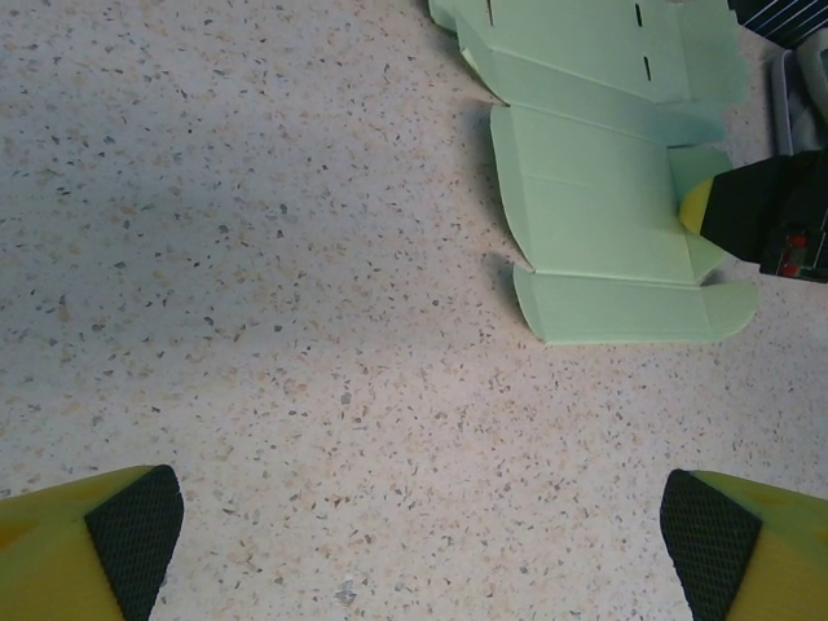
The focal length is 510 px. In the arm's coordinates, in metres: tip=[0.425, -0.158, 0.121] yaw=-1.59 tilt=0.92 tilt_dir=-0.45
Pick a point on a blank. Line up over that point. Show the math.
Blank: at (595, 220)
Spot straight below the gripper: (280, 488)
Error right in the picture ≈ 0.173 m
Error up in the picture ≈ 0.153 m
Picture right, in the arm's axes = (cos(yaw), sin(yaw)) = (cos(-1.59), sin(-1.59)) = (-0.019, -1.000)
Picture up, in the arm's axes = (-sin(yaw), cos(yaw)) = (1.000, -0.019)
Move = error right × picture right + error up × picture up = 0.173 × (-0.019, -1.000) + 0.153 × (1.000, -0.019) = (0.150, -0.176) m
Goal = tip + move = (0.425, -0.158) + (0.150, -0.176) = (0.575, -0.334) m
Distance to move = √(0.150² + (-0.176)²) = 0.231 m
Lined up already (within 0.02 m)? 0.231 ≥ 0.02, so no
